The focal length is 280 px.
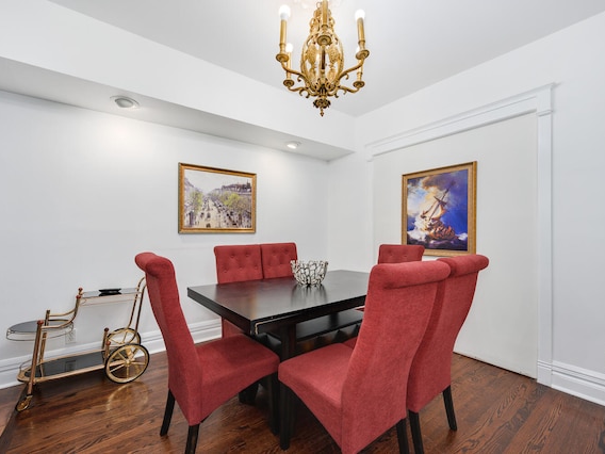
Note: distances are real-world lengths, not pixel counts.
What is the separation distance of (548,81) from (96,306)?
4.29 meters

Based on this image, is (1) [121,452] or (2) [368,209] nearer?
(1) [121,452]

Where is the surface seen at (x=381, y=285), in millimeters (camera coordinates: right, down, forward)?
(287, 211, 1026)

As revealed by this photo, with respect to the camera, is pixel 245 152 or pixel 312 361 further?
pixel 245 152

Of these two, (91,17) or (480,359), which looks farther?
(480,359)

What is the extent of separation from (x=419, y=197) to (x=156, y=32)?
9.62 ft

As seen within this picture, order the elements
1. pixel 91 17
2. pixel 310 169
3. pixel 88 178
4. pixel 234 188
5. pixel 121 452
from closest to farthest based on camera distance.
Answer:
pixel 121 452
pixel 91 17
pixel 88 178
pixel 234 188
pixel 310 169

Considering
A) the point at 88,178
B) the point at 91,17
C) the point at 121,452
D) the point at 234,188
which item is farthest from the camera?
the point at 234,188

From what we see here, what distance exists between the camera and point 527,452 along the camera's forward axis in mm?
1548

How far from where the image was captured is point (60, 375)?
2.00 metres

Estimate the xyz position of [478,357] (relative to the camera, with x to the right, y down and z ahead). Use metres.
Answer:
(1.66, 1.23, 2.69)

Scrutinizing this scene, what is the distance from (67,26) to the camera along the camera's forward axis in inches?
78.0

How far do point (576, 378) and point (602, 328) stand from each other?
0.42m

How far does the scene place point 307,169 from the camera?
4104 millimetres

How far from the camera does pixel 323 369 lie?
4.68ft

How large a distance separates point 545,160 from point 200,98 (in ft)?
9.78

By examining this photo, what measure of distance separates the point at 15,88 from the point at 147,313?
7.06ft

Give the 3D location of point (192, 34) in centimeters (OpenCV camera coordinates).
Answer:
(-91, -158, 229)

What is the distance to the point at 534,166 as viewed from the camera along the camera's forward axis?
2.39 metres

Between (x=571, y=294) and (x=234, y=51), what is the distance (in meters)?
3.40

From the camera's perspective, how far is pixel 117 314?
8.54 ft

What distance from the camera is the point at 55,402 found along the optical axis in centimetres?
191

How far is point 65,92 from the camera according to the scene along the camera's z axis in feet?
7.19
